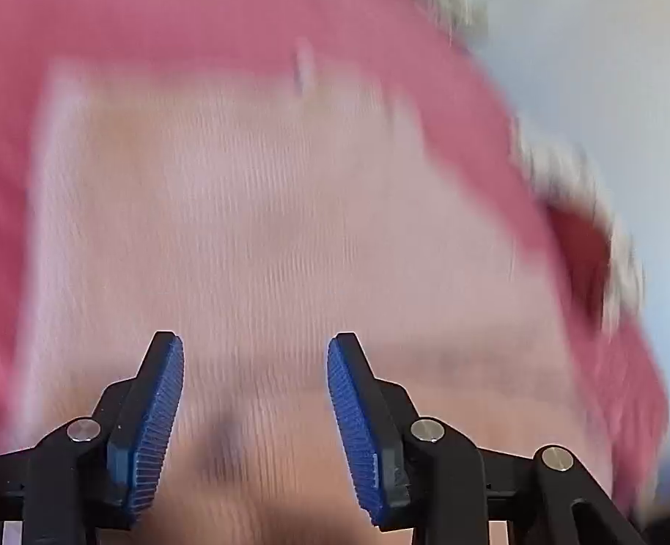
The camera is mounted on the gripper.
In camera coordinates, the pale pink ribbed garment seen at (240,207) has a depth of 25 cm.
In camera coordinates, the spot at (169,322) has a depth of 18 cm.
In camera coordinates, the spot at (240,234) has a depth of 24 cm.
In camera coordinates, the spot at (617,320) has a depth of 67 cm.
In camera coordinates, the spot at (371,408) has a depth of 9 cm.
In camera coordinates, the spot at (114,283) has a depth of 18 cm.
